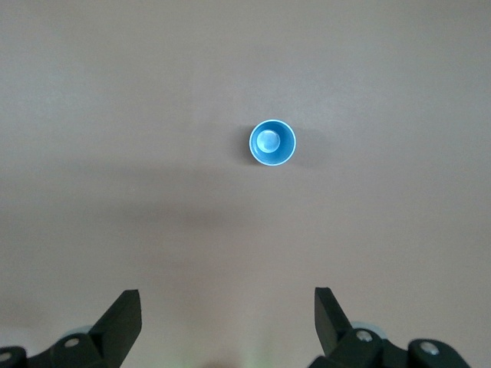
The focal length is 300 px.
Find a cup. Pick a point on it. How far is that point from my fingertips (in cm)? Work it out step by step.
Where the fingertips would meet: pixel (227, 293), depth ≈ 16.4 cm
Cup: pixel (271, 142), depth ≈ 60.0 cm
Forward = object depth - fingertip depth = 60.0 - 16.4 = 43.6 cm
Right of the fingertips ≈ 6.0 cm
Down from the fingertips ≈ -14.7 cm
Distance = √(forward² + right² + down²) = √(43.6² + 6.0² + (-14.7)²) = 46.4 cm
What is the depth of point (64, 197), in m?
0.635
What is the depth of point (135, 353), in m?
0.700
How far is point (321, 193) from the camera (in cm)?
62.6
